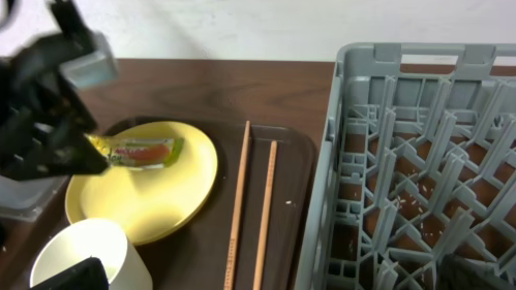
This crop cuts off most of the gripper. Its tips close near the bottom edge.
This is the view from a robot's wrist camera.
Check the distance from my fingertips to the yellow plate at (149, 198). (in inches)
Approx. 13.2 inches
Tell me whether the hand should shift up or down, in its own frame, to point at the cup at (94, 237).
Down
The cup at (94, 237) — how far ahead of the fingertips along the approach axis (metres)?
Approx. 0.162 metres
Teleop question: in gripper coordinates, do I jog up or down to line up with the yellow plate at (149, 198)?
Down
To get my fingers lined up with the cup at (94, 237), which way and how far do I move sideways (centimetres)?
14.7 centimetres left
